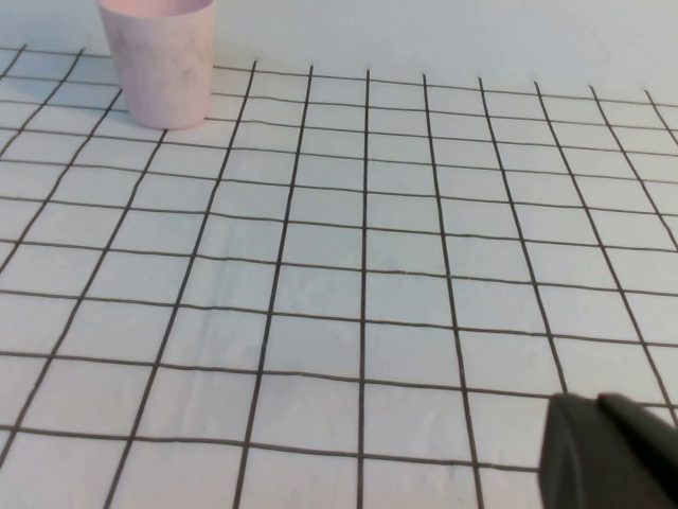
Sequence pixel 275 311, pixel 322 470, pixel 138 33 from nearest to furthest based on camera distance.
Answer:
pixel 322 470
pixel 275 311
pixel 138 33

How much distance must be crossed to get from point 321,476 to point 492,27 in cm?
37.2

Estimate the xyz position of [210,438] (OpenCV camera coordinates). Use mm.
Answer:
(-50, 74, 268)

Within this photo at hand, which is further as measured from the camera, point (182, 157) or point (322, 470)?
point (182, 157)

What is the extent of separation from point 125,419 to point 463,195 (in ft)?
0.793

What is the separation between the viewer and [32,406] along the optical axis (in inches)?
10.69

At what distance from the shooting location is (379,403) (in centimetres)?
28.7

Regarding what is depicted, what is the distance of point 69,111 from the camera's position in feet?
1.439

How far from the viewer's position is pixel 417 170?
42.1 cm

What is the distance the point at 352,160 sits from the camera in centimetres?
42.3

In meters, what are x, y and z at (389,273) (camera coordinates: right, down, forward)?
(0.032, 0.006, 0.348)

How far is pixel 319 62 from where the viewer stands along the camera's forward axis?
51.2 cm

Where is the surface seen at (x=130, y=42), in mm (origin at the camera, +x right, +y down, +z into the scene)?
(-124, -136, 400)

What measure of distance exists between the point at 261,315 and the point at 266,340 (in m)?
0.017

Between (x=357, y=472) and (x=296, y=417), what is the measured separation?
3.6 cm

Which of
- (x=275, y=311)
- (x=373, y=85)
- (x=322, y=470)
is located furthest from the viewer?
(x=373, y=85)

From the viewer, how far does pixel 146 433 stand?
0.878ft

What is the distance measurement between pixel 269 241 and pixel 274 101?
6.05 inches

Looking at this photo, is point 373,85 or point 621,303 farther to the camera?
point 373,85

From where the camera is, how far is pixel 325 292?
0.334 metres

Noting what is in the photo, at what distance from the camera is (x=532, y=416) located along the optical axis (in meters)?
0.289

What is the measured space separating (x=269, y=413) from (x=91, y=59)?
1.128 ft

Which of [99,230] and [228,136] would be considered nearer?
[99,230]
